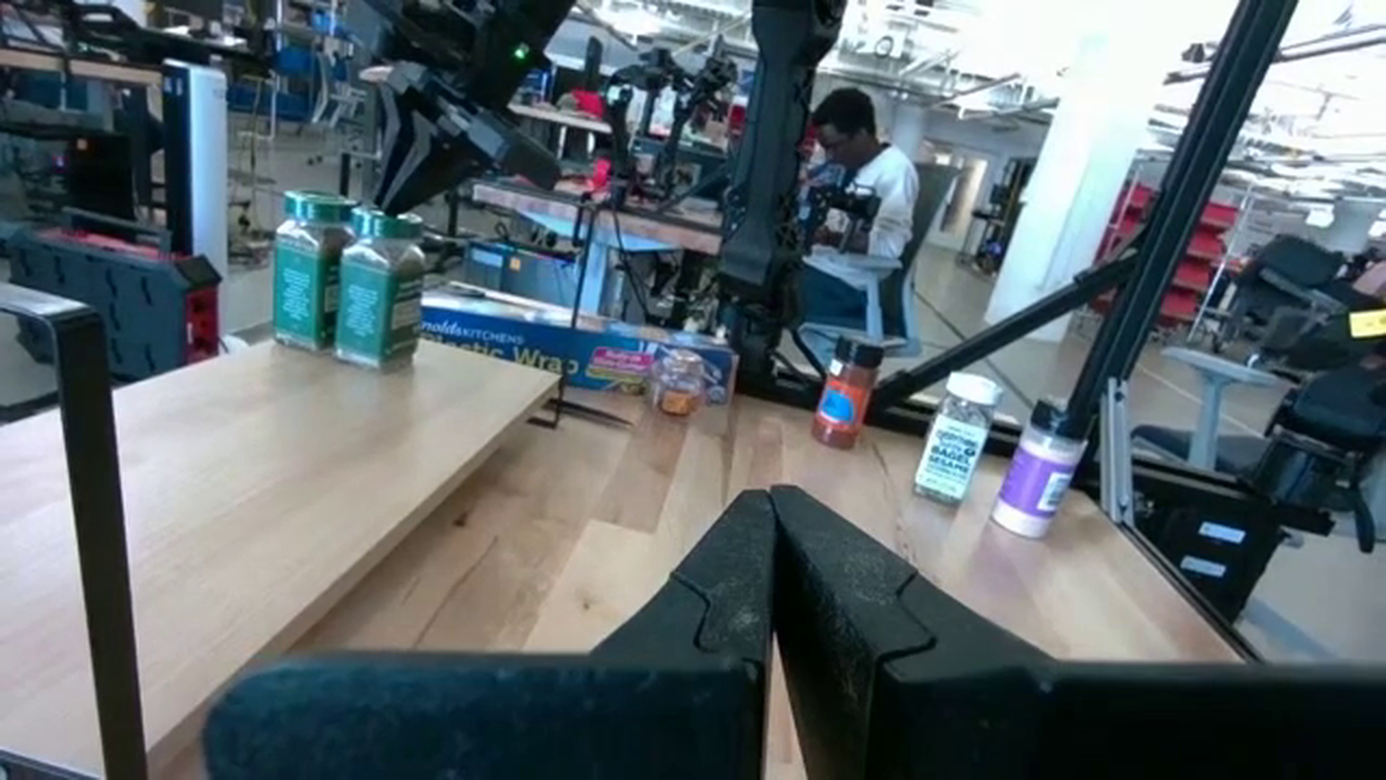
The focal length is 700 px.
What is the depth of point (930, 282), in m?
3.787
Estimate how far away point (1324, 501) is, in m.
0.738
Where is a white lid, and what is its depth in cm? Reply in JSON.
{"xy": [975, 388], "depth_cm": 58.7}
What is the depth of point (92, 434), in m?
0.153
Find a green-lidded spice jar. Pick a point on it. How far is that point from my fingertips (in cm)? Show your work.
Where the fingertips would meet: pixel (763, 520), depth ≈ 11.0 cm
Green-lidded spice jar: pixel (315, 237), depth ≈ 46.3 cm
Forward = object depth − fingertip depth = 46.3 − 11.0 = 35.3 cm
Right of the fingertips ≈ -26.4 cm
Down from the fingertips ≈ -12.5 cm
Straight-line distance = √(forward² + right² + down²) = √(35.3² + (-26.4)² + (-12.5)²) = 45.8 cm
